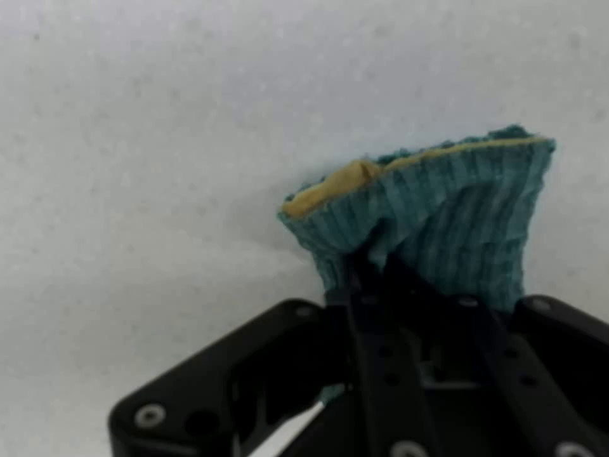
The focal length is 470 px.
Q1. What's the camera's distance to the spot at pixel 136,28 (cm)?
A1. 14.4cm

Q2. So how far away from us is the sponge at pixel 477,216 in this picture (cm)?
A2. 14.3cm

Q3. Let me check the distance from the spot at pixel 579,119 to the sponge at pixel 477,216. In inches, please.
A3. 1.8in

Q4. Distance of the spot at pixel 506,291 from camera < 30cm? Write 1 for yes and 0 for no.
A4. 1

